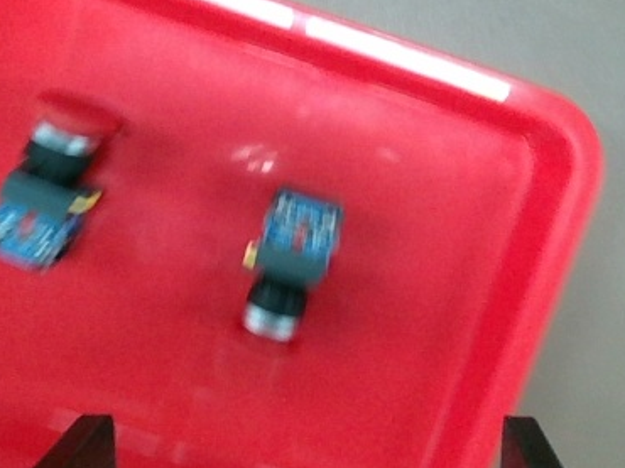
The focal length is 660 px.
Am I, at my fingertips, closer than 30 centimeters to the red tray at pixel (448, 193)?

yes

Am I, at my fingertips, closer than 8.6 centimeters to the red-capped button?

no

